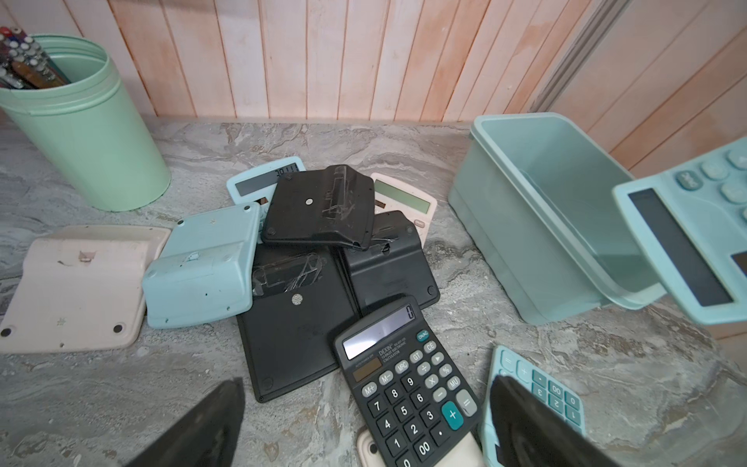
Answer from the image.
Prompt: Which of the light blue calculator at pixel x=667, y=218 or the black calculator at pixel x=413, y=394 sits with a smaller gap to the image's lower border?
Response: the black calculator

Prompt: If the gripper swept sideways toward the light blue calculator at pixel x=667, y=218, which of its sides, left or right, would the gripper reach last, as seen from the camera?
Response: right

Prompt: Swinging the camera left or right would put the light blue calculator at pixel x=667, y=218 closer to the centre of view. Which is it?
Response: right

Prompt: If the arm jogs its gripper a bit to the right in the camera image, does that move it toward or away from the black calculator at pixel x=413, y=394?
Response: toward

